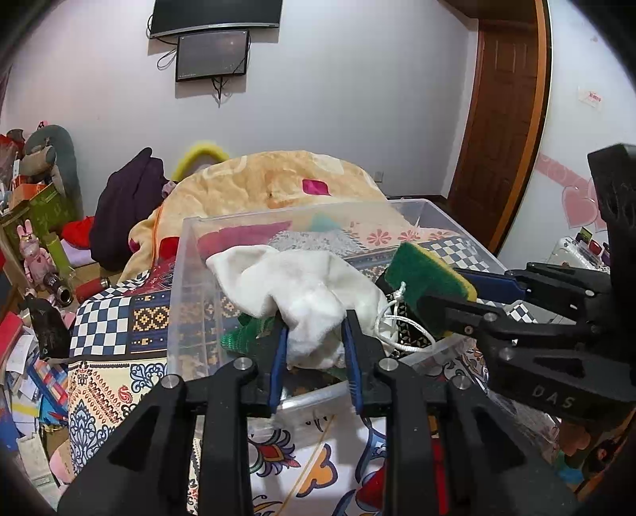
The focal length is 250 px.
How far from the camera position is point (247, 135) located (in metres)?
1.319

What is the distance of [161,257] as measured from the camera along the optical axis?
47.6 centimetres

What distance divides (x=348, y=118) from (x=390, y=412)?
1739 millimetres

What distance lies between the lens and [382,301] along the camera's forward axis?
148 millimetres

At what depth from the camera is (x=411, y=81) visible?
1416 millimetres

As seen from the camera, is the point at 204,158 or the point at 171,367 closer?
the point at 171,367

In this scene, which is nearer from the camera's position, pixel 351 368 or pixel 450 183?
pixel 351 368

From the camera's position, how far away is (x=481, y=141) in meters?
1.629

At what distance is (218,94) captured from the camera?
1.089 meters

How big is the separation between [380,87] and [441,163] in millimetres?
1026

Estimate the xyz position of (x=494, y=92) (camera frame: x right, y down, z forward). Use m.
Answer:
(1.497, -1.393, 1.305)

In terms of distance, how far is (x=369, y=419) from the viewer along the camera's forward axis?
14.5cm

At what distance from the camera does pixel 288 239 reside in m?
0.225

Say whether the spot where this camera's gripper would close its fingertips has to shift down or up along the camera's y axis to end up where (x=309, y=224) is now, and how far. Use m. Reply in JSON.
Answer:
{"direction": "up", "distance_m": 0.065}

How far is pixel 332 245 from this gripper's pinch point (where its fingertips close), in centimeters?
12.7

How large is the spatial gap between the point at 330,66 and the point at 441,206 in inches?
66.54

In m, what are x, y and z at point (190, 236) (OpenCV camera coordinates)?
(-0.102, -0.016, 0.175)

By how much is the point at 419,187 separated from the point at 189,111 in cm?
199.6

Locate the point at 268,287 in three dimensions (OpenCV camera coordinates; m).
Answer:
(-0.024, 0.015, 0.114)

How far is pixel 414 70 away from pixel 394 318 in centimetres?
202.8

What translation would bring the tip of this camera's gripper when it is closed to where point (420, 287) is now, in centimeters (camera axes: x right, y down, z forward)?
(6.5, -1.5, 1.5)

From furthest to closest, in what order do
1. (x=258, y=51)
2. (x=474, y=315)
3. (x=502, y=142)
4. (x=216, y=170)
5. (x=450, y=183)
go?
(x=450, y=183)
(x=502, y=142)
(x=258, y=51)
(x=216, y=170)
(x=474, y=315)

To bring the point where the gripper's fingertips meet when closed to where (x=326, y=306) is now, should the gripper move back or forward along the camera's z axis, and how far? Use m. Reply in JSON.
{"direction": "back", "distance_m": 0.026}

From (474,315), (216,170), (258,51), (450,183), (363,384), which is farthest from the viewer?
(450,183)

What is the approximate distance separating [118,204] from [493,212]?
7.876 feet

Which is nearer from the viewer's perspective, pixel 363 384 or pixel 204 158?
pixel 363 384

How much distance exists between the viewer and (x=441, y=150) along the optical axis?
192.9 cm
